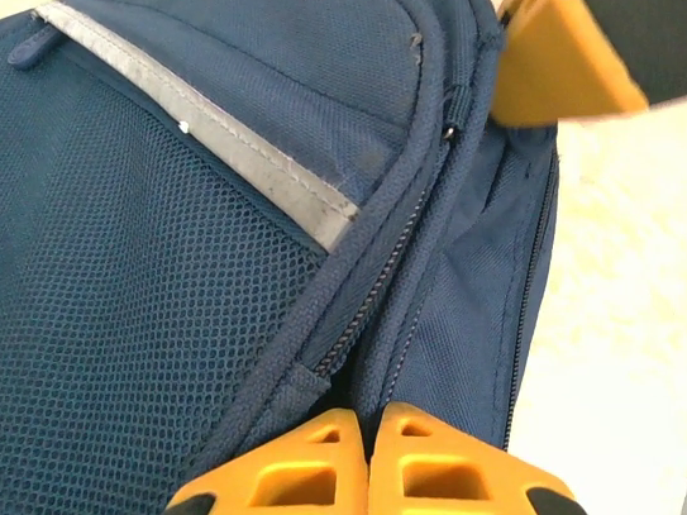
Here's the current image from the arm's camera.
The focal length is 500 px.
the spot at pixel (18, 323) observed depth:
0.123 metres.
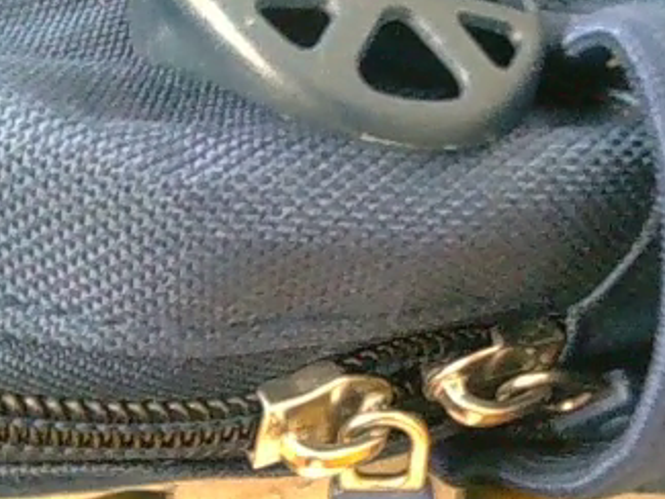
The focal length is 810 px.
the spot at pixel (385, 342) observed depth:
0.079 metres.
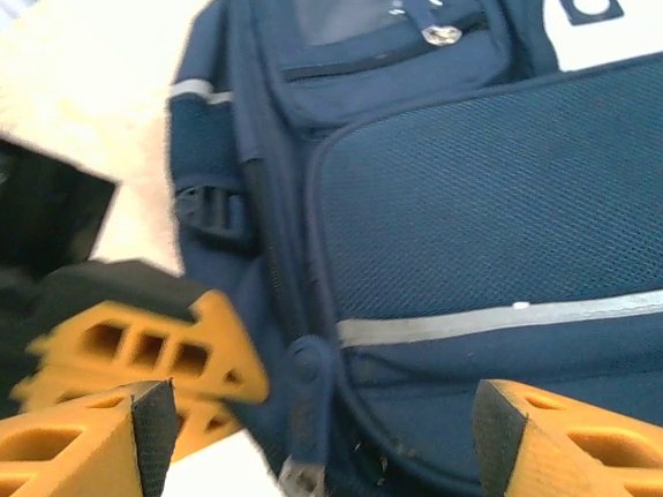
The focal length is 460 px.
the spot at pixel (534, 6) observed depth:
0.230 metres.
